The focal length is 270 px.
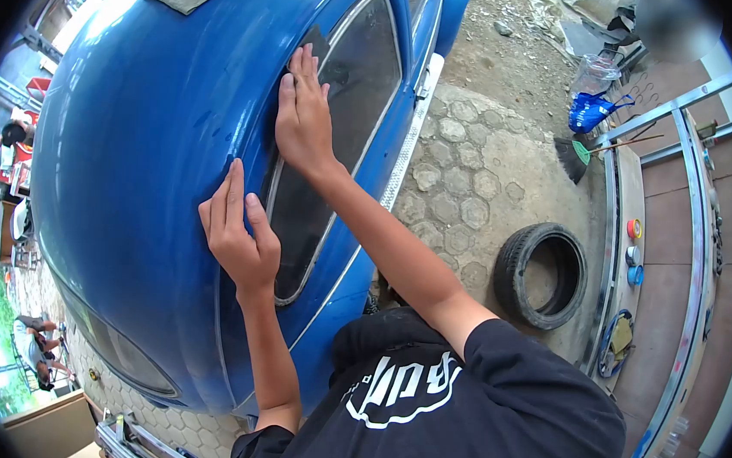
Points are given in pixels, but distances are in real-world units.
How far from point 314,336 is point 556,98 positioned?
8.249 feet

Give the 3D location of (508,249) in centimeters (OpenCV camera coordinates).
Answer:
(79.8, 10.4, 133.0)

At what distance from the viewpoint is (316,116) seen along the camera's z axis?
27.3 centimetres

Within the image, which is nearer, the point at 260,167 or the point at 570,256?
the point at 260,167

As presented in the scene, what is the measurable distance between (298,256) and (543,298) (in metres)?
1.63

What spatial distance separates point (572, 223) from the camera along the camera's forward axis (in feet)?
4.77

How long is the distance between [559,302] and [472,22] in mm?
2415

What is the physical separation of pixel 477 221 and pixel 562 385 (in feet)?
4.70

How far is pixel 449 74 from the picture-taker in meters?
1.65

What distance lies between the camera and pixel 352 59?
0.39 m

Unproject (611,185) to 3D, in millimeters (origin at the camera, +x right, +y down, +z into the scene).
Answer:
(1682, -335, 1215)

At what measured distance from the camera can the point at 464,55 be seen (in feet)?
5.50

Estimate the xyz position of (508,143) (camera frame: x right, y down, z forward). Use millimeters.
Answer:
(953, -588, 1537)

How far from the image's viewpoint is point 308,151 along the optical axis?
0.28m

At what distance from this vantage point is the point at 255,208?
0.26 meters

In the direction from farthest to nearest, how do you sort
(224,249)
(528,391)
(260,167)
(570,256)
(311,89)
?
(570,256)
(260,167)
(311,89)
(224,249)
(528,391)

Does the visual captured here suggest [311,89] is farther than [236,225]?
Yes

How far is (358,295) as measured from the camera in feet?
2.63

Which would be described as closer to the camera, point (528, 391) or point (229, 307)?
point (528, 391)

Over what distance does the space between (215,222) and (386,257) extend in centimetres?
20.0

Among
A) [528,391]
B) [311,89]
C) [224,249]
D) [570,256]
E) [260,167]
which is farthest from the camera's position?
[570,256]

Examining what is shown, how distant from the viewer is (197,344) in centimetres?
34.3

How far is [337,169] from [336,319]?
1.779 ft
